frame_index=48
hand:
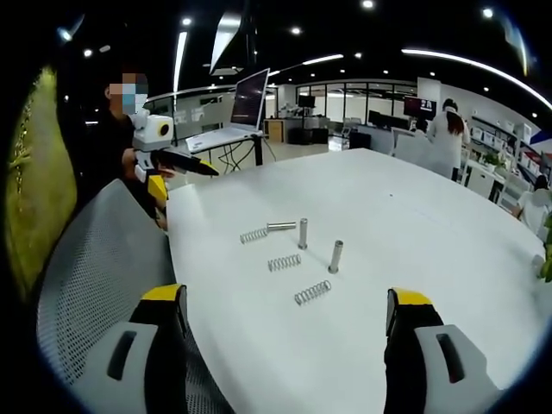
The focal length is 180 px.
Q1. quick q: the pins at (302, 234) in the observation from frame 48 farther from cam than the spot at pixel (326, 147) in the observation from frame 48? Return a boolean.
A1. false

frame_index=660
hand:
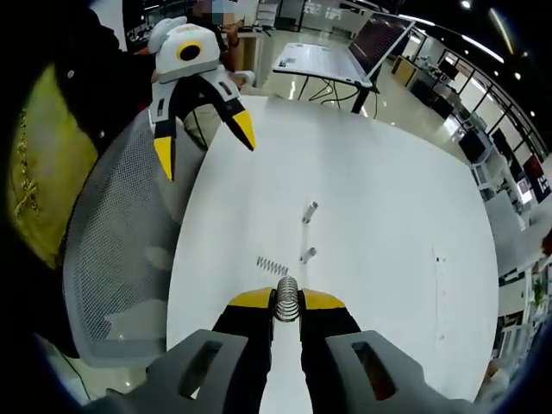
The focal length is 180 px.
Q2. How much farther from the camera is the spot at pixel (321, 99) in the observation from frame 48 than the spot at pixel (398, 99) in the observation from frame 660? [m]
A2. 2.78

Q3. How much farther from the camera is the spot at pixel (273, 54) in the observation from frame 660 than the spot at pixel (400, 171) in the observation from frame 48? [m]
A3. 1.27

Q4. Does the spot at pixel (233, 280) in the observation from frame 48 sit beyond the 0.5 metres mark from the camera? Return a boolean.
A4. false

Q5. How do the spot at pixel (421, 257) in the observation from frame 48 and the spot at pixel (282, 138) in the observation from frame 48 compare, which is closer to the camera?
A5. spot at pixel (421, 257) in the observation from frame 48

